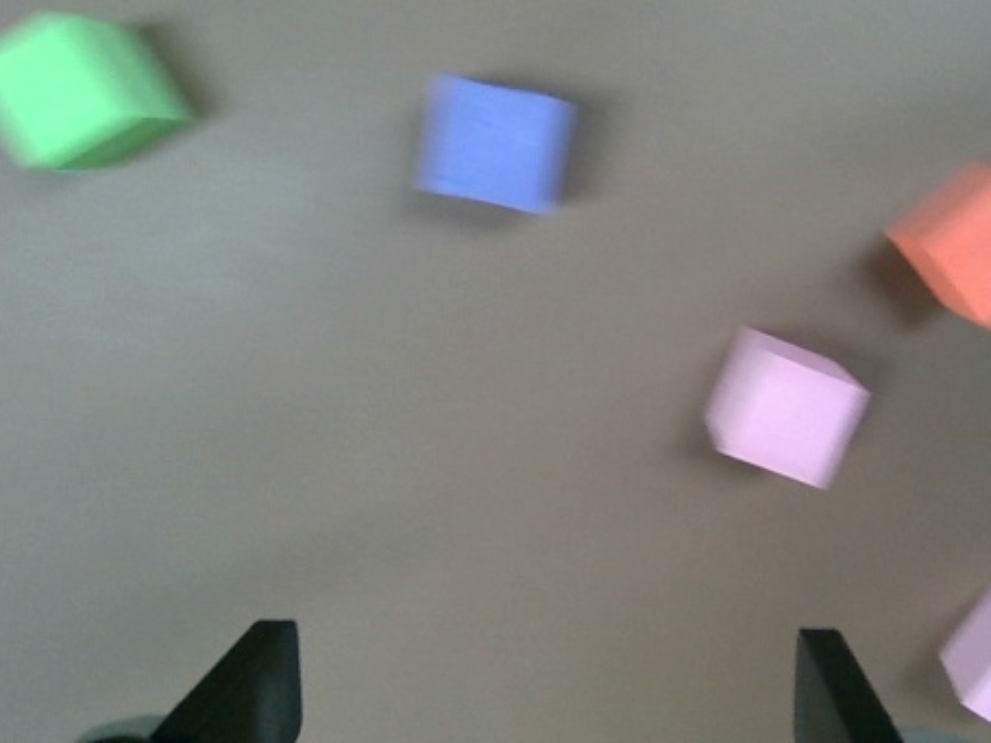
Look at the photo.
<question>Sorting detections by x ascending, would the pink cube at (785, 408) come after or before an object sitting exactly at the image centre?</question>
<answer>After.</answer>
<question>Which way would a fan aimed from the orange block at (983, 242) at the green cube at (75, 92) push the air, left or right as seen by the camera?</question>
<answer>Left.</answer>
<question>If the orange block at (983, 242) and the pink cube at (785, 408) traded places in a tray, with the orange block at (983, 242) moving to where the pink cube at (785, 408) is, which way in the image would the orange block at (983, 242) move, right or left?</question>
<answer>Left.</answer>
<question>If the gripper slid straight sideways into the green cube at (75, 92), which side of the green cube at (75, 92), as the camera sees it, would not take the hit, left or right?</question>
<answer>Left.</answer>
